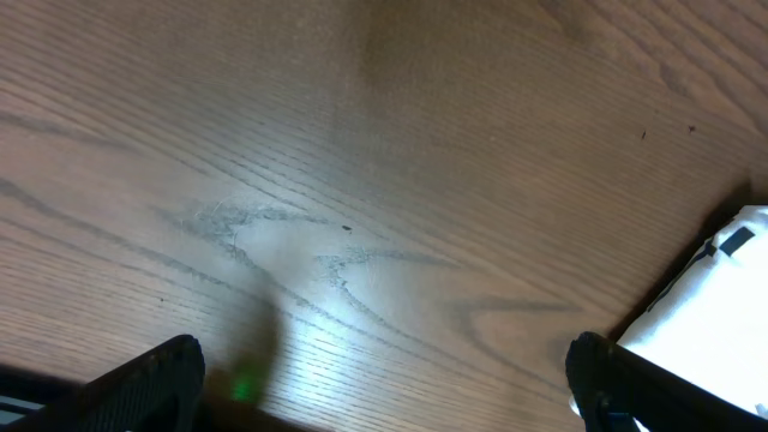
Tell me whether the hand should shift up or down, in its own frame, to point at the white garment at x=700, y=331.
down
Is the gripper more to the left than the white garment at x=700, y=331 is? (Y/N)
Y
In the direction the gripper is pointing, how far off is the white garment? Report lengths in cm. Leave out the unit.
18.1
